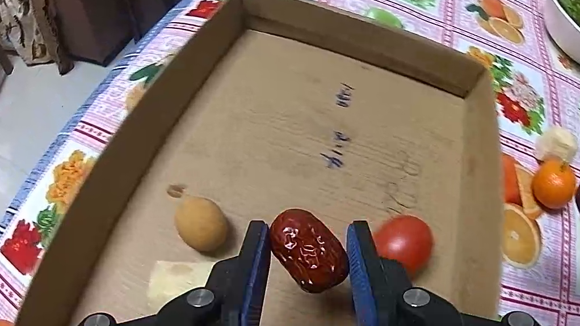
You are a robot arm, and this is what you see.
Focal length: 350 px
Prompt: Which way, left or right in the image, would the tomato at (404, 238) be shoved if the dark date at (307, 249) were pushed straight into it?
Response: Right.

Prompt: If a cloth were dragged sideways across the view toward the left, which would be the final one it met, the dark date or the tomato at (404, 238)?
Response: The dark date.

